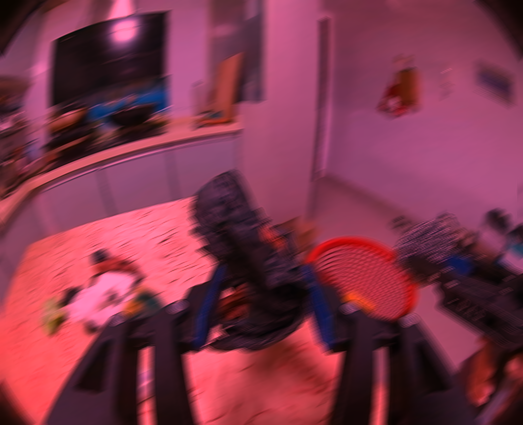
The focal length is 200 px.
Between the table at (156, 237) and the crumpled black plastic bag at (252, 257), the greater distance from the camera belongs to the table.
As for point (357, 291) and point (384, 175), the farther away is point (384, 175).
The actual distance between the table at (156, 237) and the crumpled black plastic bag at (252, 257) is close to 34.7 centimeters.
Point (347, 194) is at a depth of 210.3 centimeters.
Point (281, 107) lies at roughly 81.7 centimeters from the camera.
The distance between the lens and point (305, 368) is 17.3 centimeters.
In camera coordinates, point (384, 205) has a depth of 181.8 centimeters.
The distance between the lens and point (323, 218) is 169.4 centimeters.
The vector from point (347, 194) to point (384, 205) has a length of 43.0 centimeters.
